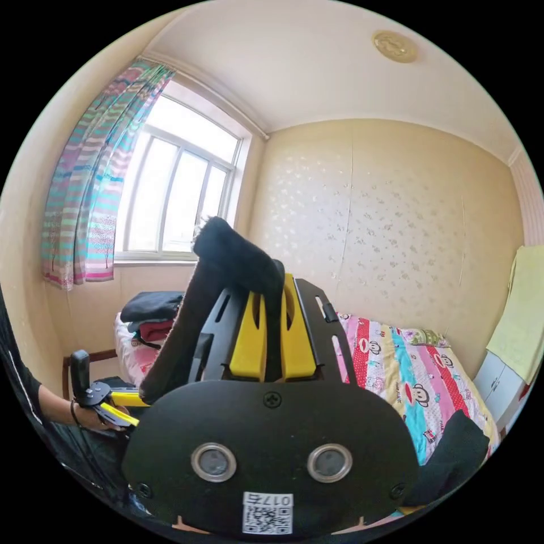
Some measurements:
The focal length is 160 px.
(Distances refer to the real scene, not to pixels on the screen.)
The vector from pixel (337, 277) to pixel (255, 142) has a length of 8 feet.
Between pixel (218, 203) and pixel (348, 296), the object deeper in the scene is pixel (218, 203).
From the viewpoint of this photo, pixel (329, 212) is 6 feet away.
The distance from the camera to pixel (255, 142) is 6 feet.
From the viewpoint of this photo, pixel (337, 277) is 5 feet away.
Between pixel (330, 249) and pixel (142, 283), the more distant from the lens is pixel (330, 249).
